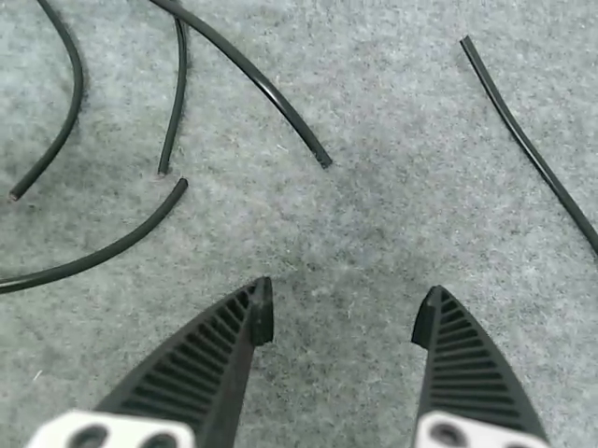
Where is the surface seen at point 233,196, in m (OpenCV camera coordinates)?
(-0.025, -0.010, 0.173)

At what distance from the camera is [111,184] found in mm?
165

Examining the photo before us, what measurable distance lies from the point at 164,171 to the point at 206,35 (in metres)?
0.065

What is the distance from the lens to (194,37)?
19.5cm

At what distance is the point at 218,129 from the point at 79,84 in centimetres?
5.8

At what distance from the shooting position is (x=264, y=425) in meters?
0.148

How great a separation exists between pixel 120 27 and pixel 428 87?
146mm

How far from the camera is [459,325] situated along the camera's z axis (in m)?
0.115

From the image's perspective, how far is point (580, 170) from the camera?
0.689 ft

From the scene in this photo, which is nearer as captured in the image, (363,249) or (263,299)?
(263,299)

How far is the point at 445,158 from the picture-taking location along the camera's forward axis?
0.650 feet

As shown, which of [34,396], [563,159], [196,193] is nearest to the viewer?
[34,396]

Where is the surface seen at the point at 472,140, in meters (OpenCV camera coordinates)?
(0.085, -0.039, 0.204)

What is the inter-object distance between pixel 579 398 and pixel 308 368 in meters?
0.113

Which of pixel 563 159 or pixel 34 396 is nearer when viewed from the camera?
pixel 34 396

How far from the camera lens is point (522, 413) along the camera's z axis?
86 millimetres

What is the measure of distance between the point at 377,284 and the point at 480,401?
3.31 inches

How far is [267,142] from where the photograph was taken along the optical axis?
0.602ft

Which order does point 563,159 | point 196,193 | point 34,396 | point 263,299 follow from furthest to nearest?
point 563,159
point 196,193
point 34,396
point 263,299

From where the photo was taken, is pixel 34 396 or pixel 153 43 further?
pixel 153 43

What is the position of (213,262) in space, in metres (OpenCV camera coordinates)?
(-0.031, 0.016, 0.162)

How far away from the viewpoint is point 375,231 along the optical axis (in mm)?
179

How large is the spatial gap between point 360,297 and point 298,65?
0.111m
